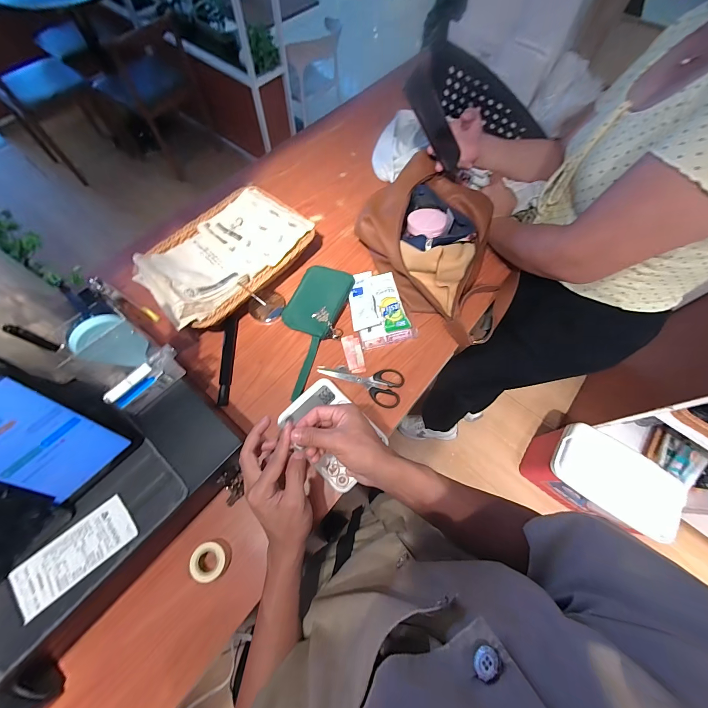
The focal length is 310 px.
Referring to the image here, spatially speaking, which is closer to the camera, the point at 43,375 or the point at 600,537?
the point at 600,537

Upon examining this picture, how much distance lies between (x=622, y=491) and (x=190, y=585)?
51.27 inches

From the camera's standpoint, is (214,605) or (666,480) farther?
(666,480)

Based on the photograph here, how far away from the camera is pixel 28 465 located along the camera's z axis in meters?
0.32

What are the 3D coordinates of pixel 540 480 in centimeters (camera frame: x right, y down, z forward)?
(78.9, 53.7, 130.5)

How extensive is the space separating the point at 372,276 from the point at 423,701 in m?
0.54

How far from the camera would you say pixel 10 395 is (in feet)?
0.95

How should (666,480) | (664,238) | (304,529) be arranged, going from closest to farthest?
(304,529) → (664,238) → (666,480)

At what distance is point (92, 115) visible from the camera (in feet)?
6.41

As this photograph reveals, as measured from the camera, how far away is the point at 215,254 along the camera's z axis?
1.823 ft

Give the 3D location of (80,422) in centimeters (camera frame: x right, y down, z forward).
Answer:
(-30.1, 7.5, 34.0)

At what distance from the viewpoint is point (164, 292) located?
480 millimetres

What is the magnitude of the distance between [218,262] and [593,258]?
592 mm

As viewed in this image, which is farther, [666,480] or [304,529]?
[666,480]

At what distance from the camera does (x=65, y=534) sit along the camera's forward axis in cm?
35.6

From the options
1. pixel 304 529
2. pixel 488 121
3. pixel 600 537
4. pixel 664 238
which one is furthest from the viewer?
pixel 488 121

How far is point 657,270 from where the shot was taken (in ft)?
1.58

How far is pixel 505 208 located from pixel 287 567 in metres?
0.74

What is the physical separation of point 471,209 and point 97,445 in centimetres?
68.1

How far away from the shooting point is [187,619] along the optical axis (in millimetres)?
404

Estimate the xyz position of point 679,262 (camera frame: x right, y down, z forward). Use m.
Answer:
(0.488, -0.137, 0.462)

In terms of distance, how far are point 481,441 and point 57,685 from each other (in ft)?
4.53

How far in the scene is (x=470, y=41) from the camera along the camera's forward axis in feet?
2.10
